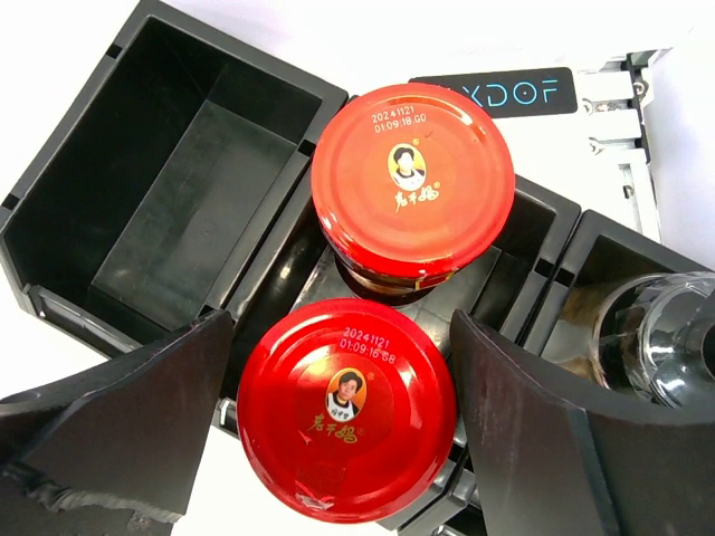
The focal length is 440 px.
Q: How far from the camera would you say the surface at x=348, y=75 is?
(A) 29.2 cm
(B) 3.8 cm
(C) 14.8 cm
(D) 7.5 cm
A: A
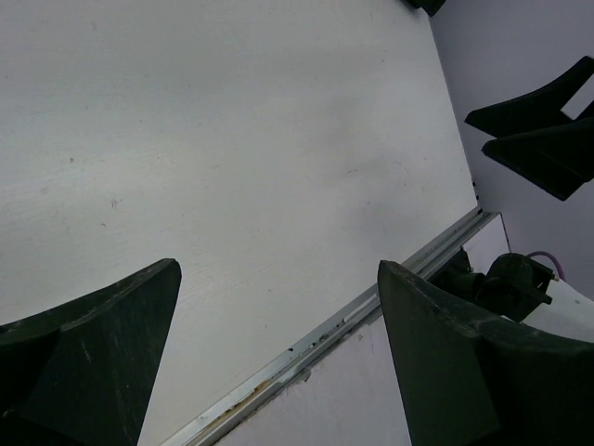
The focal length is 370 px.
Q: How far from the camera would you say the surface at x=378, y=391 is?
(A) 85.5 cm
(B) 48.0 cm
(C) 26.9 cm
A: B
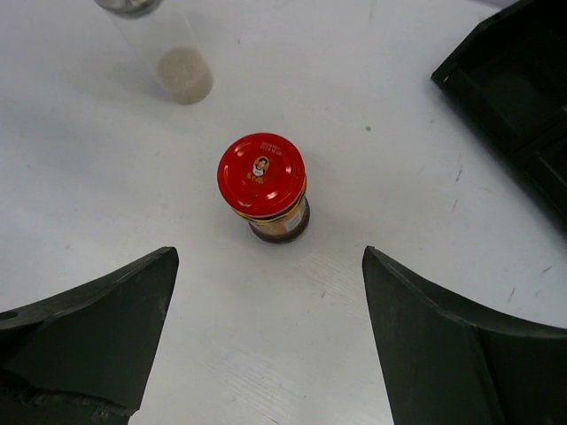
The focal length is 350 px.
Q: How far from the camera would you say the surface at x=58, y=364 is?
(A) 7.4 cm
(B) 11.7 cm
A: A
